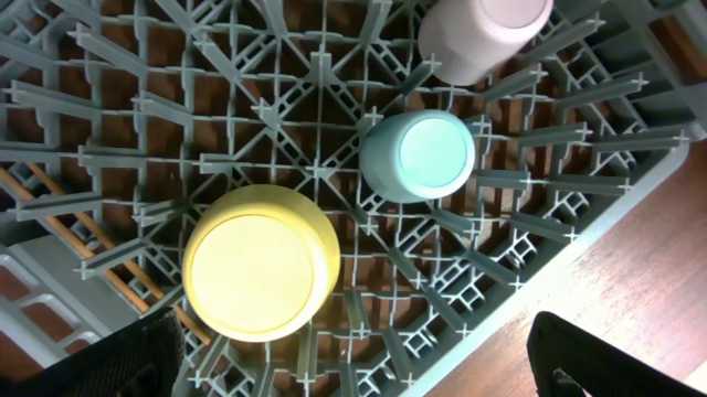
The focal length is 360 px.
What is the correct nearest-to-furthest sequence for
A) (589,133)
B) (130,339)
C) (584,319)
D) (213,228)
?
(130,339) < (213,228) < (589,133) < (584,319)

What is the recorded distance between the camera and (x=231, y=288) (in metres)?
0.239

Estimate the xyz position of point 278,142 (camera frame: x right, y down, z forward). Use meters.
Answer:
(-0.062, -0.047, 0.313)

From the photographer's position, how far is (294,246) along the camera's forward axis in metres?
0.240

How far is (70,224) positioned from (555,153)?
439mm

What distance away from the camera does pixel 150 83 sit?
30.9 centimetres

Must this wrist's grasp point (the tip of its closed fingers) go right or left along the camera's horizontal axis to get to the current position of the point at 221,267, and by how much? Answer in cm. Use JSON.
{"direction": "left", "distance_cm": 8.5}

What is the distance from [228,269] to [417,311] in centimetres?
19.1

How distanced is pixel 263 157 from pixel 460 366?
0.284 m

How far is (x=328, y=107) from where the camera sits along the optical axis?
319mm

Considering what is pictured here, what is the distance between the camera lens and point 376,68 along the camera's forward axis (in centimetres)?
32.0

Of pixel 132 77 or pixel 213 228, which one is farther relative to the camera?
pixel 132 77

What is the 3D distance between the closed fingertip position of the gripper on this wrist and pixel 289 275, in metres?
0.153

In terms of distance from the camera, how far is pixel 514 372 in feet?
1.202

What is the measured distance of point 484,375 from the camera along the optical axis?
36.5 cm

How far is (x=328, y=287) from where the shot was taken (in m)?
0.261

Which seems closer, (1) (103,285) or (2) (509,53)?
(2) (509,53)

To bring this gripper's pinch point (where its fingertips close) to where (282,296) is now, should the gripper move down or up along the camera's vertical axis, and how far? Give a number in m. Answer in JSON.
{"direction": "down", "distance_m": 0.032}

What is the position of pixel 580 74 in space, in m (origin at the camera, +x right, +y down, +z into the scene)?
(0.209, -0.112, 0.322)

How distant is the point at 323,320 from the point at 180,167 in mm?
190

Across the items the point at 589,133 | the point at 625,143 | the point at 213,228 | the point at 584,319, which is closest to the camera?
the point at 213,228

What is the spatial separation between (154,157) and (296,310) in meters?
0.187

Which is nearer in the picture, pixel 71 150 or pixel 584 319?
pixel 71 150

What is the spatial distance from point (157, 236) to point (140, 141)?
83 millimetres

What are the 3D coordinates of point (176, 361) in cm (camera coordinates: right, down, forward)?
(-4.6, 4.4, 9.4)

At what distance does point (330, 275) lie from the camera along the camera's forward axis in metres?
0.260

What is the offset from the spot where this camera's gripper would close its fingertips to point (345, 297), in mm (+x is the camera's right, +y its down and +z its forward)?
(-4, 55, 228)
